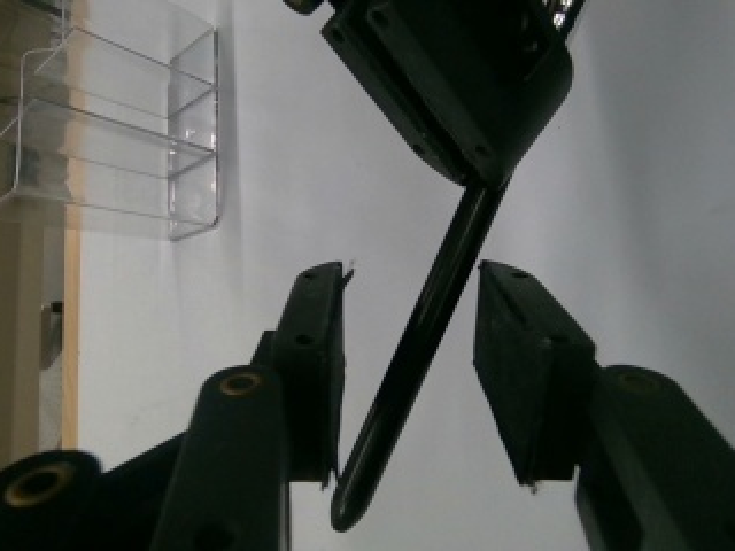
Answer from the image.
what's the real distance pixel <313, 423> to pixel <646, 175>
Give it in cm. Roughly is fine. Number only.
13
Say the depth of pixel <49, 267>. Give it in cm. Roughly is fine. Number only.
195
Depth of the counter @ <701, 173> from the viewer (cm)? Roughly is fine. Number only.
14
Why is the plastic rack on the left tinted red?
It isn't red; it's clear.
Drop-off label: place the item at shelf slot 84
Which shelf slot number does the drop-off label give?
Slot 84
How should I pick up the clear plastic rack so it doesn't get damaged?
Lift gently, supporting its base.
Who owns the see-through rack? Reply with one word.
Unknown
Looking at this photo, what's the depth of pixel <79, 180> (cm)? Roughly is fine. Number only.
23
